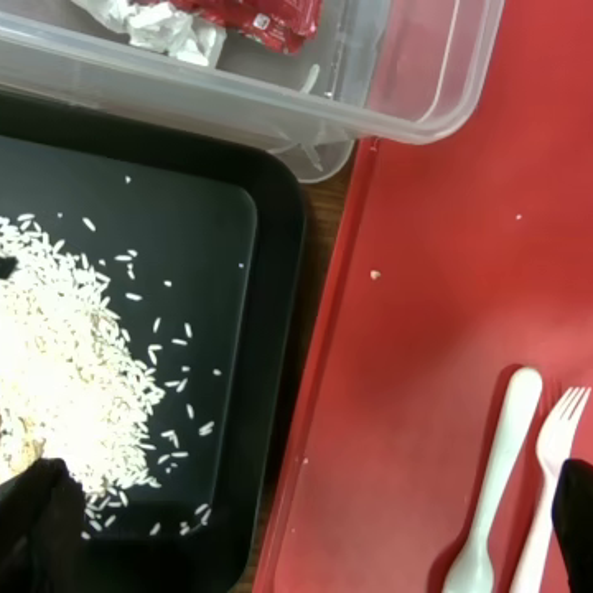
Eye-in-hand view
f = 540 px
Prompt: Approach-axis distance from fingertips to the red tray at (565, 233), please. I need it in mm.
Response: 214 mm.

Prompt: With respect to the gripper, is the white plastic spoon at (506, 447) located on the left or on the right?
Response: Right.

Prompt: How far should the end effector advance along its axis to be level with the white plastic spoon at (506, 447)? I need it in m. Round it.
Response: 0.16 m.

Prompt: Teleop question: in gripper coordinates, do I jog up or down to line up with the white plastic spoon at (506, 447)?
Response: Down.

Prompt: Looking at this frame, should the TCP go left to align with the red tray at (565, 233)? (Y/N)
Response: N.

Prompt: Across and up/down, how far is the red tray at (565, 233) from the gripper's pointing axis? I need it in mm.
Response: Right: 139 mm, then down: 26 mm.

